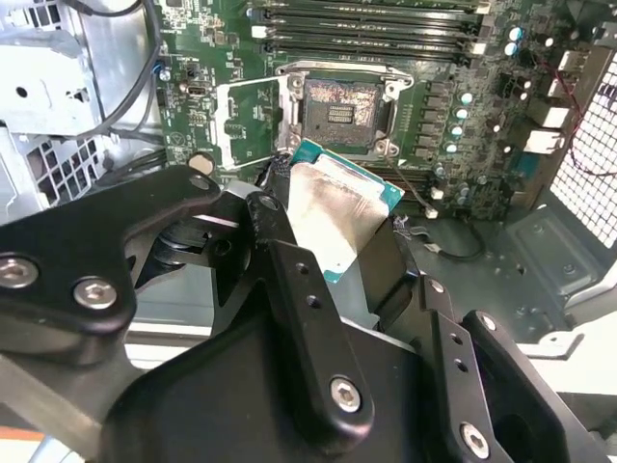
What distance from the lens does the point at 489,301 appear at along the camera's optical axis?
0.894ft

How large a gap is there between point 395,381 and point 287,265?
0.109ft

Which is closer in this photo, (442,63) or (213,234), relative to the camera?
(213,234)

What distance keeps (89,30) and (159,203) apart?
27.1 cm

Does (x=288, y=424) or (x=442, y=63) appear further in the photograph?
(x=442, y=63)

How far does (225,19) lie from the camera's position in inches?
10.35

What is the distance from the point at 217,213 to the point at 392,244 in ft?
0.215

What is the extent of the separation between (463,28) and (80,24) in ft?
0.899

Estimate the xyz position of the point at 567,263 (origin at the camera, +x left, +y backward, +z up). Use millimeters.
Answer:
(-170, -247, -22)

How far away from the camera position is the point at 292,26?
262mm

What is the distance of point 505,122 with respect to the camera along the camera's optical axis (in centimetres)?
30.0

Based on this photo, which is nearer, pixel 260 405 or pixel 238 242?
pixel 260 405

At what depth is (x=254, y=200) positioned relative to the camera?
112 mm

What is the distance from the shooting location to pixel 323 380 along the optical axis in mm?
62

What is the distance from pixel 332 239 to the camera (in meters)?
0.153

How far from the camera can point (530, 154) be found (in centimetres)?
30.4

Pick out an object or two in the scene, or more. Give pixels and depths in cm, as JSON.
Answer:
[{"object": "green motherboard", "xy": [453, 155], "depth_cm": 31.7}]

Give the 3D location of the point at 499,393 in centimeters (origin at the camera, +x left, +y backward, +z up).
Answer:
(-4.9, -9.6, -4.2)
